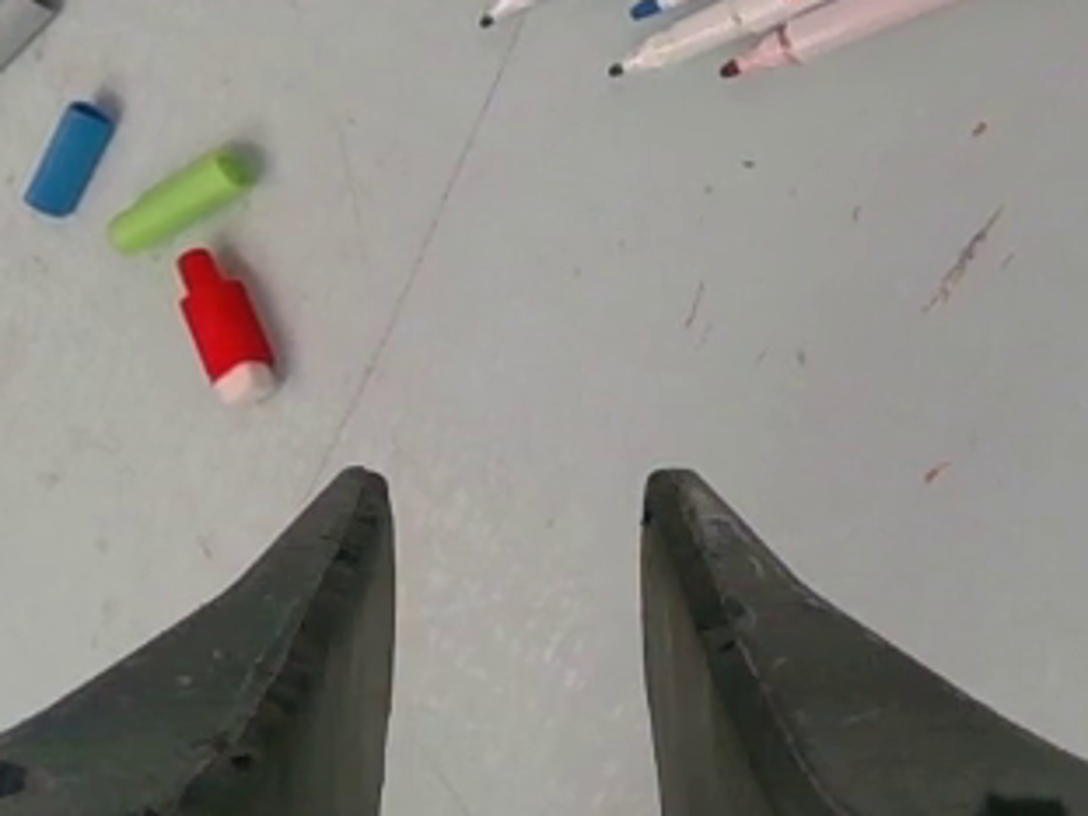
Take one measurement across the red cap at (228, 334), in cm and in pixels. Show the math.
Actual size ≈ 4.1 cm
Opposite edges: (194, 248), (254, 398)
Apparent size = √((254 − 194)² + (398 − 248)²) = 162 px
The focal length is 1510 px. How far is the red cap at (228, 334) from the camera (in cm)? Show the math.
Distance from the camera = focal length × actual size ÷ apparent size = 1510 × 4.1 ÷ 162 = 38.2 cm
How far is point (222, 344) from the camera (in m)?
0.36
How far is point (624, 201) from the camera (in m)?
0.32
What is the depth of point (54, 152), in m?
0.40
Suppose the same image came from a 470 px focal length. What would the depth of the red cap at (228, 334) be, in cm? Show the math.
Distance from the camera = focal length × actual size ÷ apparent size = 470 × 4.1 ÷ 162 = 11.9 cm
